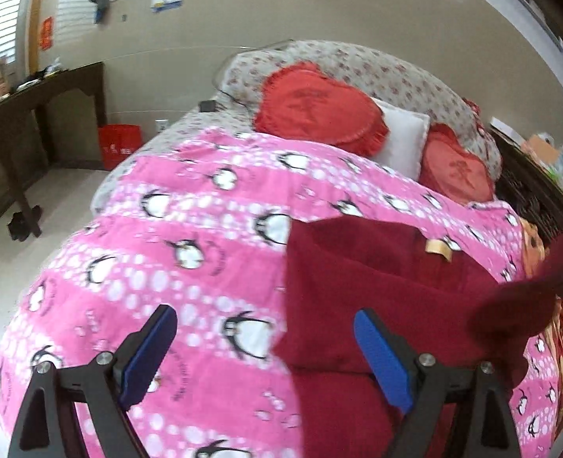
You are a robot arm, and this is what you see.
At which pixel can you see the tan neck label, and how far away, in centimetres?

<439, 248>, 28.4 cm

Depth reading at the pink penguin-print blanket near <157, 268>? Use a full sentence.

The depth of the pink penguin-print blanket near <157, 268> is 23.0 cm.

